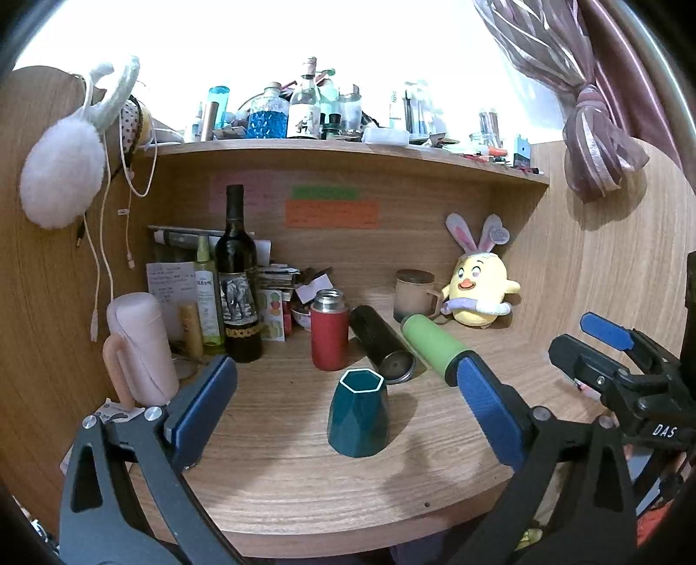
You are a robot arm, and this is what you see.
The camera is separated from the yellow plush chick near x=479, y=287 by 54.6 cm.
The direct distance between the dark teal faceted cup near x=359, y=417 and the beige mug near x=413, y=295 works out to 37.3 cm.
Comparing the beige mug near x=413, y=295 with the dark teal faceted cup near x=359, y=417, the nearer to the camera is the dark teal faceted cup.
Comparing the cluttered shelf near x=348, y=150 with the surface at x=408, y=446, the nearer to the camera is the surface at x=408, y=446.
The real-world distance between the pink jug near x=139, y=348 and the yellow plush chick near x=479, y=287 is approximately 62.9 cm.
From the viewpoint of this photo, the red flask near x=329, y=333 is 40.5 cm away.
The distance of the wooden desk near x=305, y=487 from the red flask near x=329, y=333 is about 23.5 cm.
From where the picture was taken, the pink jug near x=139, y=348 is about 24.6 cm away.
